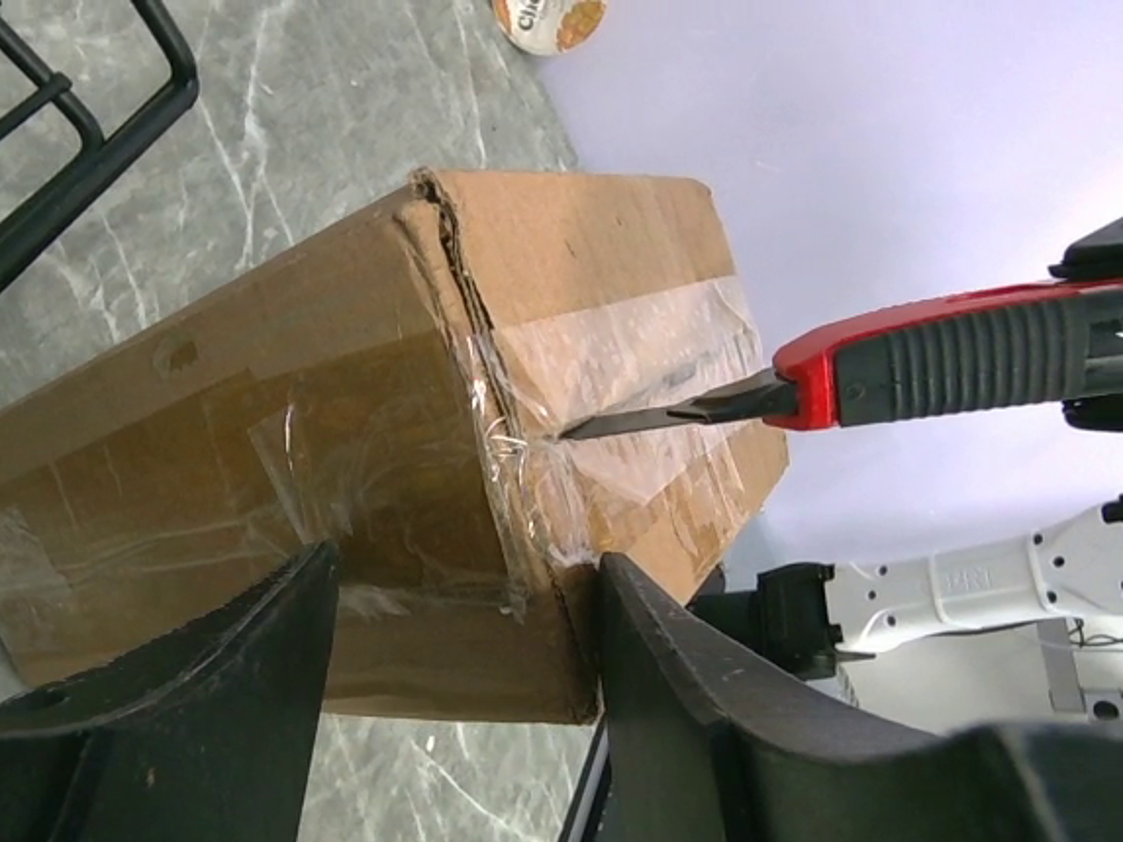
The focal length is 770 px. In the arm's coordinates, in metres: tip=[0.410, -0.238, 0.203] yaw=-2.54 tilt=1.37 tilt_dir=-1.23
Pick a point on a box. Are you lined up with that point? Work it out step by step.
Box: pixel (371, 396)
Going straight down, the gripper lands at: (462, 565)
Offset right in the image ≈ -0.030 m
Offset up in the image ≈ 0.023 m
Image right, in the arm's axes = (cos(yaw), sin(yaw)) = (cos(-2.54), sin(-2.54)) = (-0.824, -0.566)
Image up, in the arm's axes = (-sin(yaw), cos(yaw)) = (0.566, -0.824)
Move = offset right × image right + offset up × image up = -0.030 × (-0.824, -0.566) + 0.023 × (0.566, -0.824) = (0.038, -0.002) m
Goal = tip + move = (0.410, -0.238) + (0.038, -0.002) = (0.448, -0.240) m
Length of the move = √(0.038² + (-0.002)²) = 0.038 m
Lined up (within 0.02 m)? 0.038 ≥ 0.02, so no
